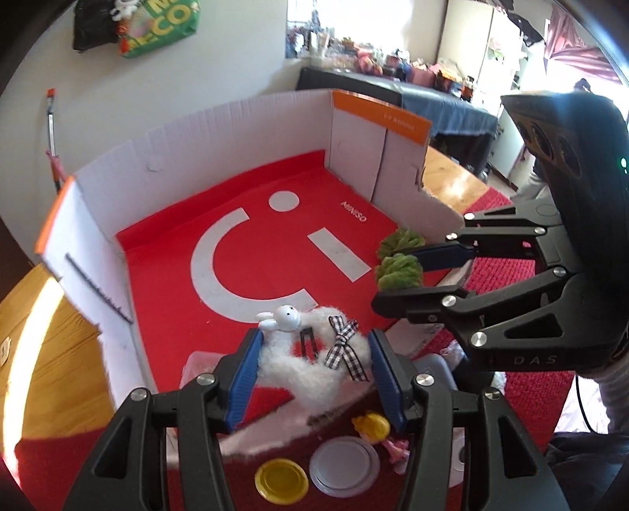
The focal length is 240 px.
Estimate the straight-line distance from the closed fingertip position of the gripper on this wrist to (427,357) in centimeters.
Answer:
7.9

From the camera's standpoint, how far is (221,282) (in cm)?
18.6

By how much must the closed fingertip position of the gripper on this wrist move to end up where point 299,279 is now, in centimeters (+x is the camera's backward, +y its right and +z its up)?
(-6.1, -1.2, 2.9)

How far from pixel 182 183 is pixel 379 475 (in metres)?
0.285

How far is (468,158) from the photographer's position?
1.307 meters

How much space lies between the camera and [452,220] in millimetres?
181

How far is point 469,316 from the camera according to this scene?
0.090m

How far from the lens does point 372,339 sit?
10.7cm

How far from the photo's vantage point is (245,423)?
4.69 inches

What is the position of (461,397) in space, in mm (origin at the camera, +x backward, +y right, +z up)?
(-67, 52, -45)

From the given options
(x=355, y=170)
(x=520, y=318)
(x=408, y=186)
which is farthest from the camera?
(x=355, y=170)

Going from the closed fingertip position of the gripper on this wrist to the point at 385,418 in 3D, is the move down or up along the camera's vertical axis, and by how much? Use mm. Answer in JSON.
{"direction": "down", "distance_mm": 52}

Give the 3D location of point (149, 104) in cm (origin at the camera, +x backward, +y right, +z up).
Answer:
(-67.5, -73.2, 73.9)

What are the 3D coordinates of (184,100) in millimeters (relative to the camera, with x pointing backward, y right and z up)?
(-767, -594, 784)

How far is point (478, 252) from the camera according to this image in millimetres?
133

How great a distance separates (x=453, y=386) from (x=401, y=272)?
0.284 ft

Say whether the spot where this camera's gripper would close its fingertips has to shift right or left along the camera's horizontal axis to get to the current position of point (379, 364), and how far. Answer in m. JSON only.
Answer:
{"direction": "right", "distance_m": 0.027}

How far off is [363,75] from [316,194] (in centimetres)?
104.7

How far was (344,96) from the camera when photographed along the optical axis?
0.663ft

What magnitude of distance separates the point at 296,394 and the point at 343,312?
8.7 centimetres

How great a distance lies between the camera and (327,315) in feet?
0.408

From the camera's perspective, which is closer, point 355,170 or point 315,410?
point 315,410

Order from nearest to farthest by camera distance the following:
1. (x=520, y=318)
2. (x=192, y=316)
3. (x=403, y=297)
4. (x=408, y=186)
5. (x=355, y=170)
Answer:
1. (x=520, y=318)
2. (x=403, y=297)
3. (x=192, y=316)
4. (x=408, y=186)
5. (x=355, y=170)

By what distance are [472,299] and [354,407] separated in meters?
0.097

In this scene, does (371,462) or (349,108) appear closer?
(371,462)

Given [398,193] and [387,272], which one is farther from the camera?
[398,193]

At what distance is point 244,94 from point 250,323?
1224 mm
